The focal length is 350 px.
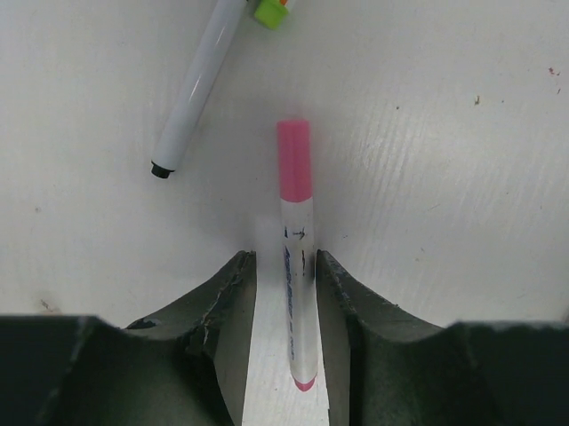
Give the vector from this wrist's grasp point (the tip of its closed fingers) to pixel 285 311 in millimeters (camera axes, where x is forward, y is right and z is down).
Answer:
(11, 0, 26)

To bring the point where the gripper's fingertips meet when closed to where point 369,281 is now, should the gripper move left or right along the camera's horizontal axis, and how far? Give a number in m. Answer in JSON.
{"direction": "right", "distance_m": 0.037}

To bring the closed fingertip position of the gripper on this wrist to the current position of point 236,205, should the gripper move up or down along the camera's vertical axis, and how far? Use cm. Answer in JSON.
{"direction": "up", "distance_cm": 2.3}

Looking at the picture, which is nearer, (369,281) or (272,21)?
(272,21)

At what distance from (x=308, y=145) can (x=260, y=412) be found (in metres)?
0.138

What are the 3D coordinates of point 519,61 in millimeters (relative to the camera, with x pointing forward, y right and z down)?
(125, 85, -56)

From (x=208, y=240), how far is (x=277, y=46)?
0.082 meters

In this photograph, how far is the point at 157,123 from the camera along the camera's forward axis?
137 millimetres

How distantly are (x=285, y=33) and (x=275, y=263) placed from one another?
0.299 ft

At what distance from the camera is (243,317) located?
0.097m

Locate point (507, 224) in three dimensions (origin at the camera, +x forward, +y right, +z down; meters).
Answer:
(0.143, 0.092, 0.004)

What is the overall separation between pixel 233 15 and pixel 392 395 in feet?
0.394

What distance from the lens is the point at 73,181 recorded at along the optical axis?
14.5cm

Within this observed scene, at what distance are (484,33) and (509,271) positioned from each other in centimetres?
9.7

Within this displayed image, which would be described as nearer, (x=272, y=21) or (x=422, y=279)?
(x=272, y=21)

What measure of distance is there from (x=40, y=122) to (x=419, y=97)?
149mm

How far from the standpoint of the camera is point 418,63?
12.6 centimetres

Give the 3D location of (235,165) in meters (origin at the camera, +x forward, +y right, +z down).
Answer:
(0.140, -0.020, -0.021)

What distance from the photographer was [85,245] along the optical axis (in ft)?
0.505

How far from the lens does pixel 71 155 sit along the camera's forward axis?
0.142 metres

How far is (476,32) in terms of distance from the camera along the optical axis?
12.2cm

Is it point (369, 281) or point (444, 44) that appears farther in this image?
point (369, 281)

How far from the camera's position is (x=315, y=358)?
16.4 centimetres

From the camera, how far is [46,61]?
131 mm

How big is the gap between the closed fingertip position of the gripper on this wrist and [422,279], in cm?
6.1
